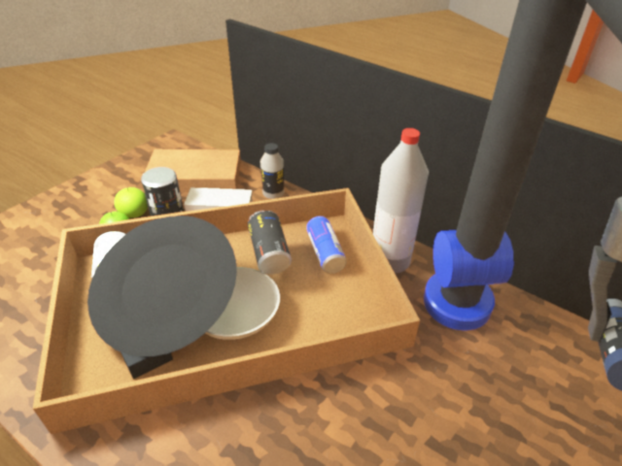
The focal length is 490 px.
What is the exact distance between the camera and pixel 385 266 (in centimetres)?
93.9

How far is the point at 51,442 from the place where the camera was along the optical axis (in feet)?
2.48

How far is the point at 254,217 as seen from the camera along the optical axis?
99.2cm

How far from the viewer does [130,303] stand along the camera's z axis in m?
0.88

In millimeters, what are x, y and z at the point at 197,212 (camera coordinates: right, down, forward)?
(-239, -44, 1052)

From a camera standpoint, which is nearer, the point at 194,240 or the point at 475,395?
the point at 475,395

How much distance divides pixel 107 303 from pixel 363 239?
0.51 meters

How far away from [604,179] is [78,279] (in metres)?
1.12

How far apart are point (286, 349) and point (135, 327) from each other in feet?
0.88

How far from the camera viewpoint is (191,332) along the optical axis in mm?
826

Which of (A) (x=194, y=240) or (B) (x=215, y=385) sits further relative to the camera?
(A) (x=194, y=240)

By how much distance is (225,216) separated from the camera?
107.9cm

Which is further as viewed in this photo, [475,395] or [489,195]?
[475,395]

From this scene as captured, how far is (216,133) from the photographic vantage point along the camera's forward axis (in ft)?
9.13

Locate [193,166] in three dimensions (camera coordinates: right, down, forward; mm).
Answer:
(-291, -167, 1242)

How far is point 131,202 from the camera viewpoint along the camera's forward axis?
110.9 cm

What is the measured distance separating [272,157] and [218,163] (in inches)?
7.05
